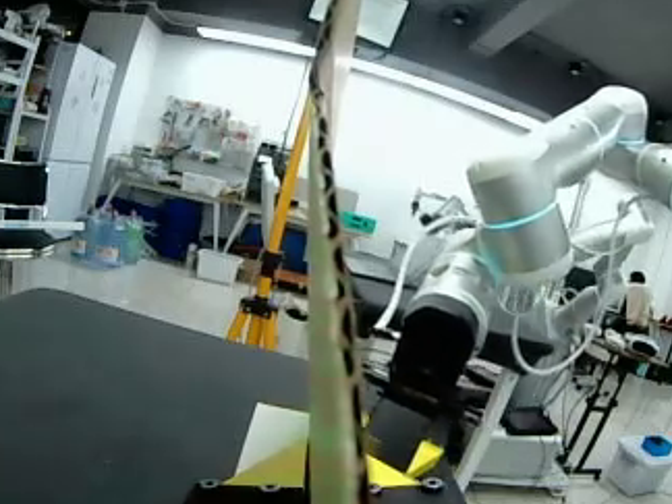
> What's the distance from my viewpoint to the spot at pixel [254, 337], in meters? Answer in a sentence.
From the viewpoint of this photo, the spot at pixel [254, 337] is 1.31 m away.
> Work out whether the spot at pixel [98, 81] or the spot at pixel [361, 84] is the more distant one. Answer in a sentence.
Given the spot at pixel [98, 81] and the spot at pixel [361, 84], the farther one from the lens is the spot at pixel [361, 84].
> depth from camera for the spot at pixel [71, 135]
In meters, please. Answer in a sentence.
The distance from the camera to the spot at pixel [71, 135] is 3.53 m.
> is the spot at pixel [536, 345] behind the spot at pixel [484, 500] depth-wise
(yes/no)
no
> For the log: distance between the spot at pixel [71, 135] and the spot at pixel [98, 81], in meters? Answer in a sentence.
The estimated distance from the spot at pixel [98, 81] to the spot at pixel [71, 135] is 0.66 m.
